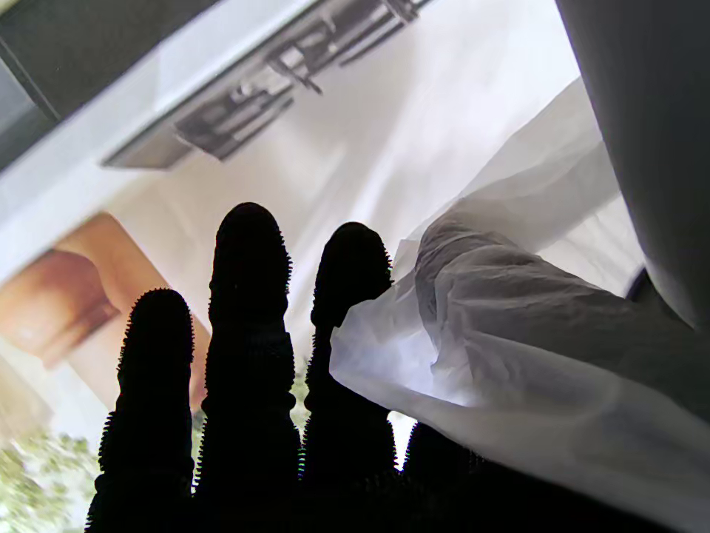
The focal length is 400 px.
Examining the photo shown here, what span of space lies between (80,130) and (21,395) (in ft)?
0.572

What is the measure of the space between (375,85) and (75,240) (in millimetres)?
210

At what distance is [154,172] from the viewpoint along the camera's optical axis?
24.7 centimetres

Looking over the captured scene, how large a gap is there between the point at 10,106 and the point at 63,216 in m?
0.072

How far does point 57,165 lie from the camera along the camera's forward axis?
0.243 meters

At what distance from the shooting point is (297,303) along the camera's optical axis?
0.263 m

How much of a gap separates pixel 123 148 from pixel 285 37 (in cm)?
12.0

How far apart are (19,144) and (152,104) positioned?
0.085 m

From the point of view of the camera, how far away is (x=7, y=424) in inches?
10.18

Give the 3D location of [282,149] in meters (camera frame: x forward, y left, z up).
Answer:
(0.253, 0.046, 0.073)

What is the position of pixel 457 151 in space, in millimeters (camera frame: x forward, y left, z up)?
(262, -66, 74)

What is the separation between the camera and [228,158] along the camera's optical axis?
0.250 metres

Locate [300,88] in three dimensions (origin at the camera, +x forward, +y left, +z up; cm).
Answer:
(25.0, 3.4, 11.0)

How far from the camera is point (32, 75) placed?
0.237m

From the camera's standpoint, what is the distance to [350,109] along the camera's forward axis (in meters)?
0.254

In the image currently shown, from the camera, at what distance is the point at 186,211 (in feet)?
0.823

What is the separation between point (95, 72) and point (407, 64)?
0.189 metres

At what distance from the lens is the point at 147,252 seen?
0.825 feet
